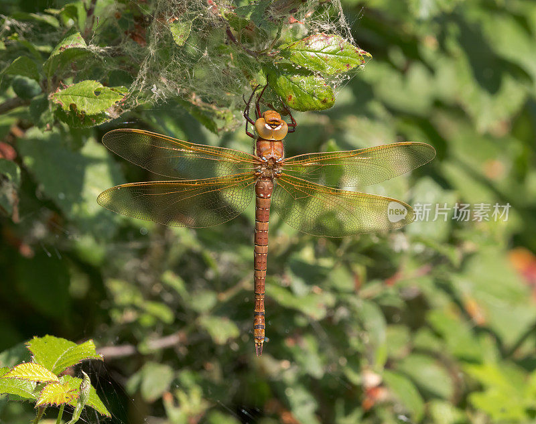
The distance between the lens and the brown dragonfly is 26.2 cm.
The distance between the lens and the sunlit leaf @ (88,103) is 20.9 cm.
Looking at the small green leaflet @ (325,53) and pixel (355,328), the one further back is pixel (355,328).
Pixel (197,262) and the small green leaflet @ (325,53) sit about 13.5 cm from each other.
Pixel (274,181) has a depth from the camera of 26.5 cm.
